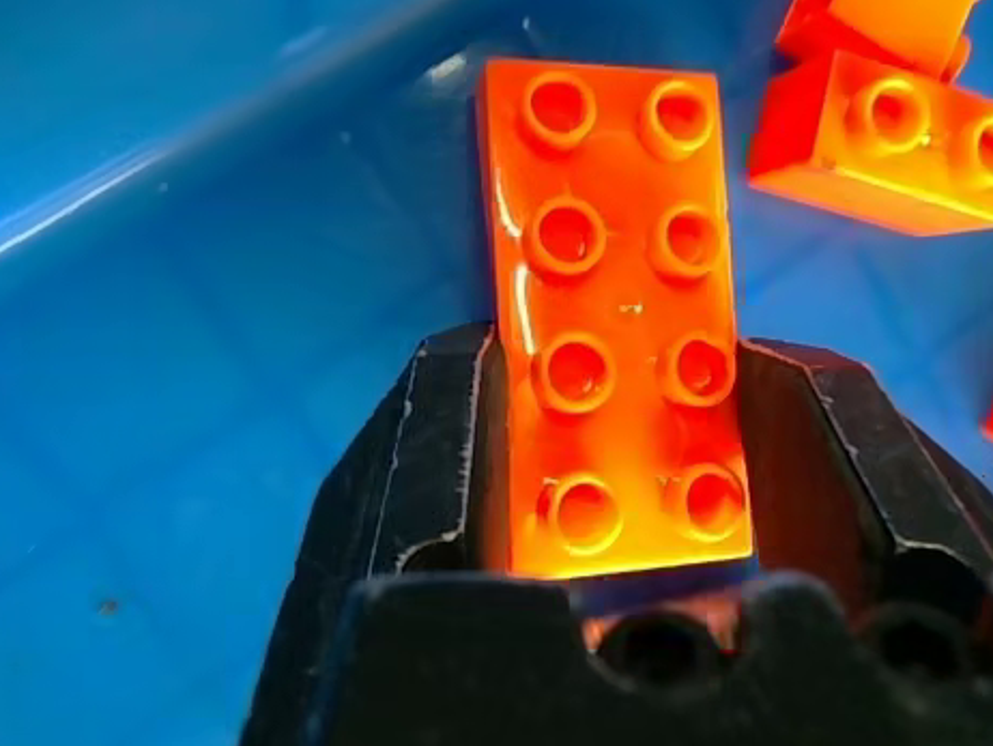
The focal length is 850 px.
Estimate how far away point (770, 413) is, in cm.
10.0
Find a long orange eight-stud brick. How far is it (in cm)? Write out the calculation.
Position in the image: (620, 370)
Endpoints: (612, 64), (623, 570)
Size in the image = sqrt((623 - 612)^2 + (570 - 64)^2) = 506 px
Actual size ≈ 6.6 cm
Distance from the camera = focal length * actual size / size in the image = 850 * 6.6 / 506 = 11.1 cm
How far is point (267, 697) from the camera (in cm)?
6.2
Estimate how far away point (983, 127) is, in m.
0.113
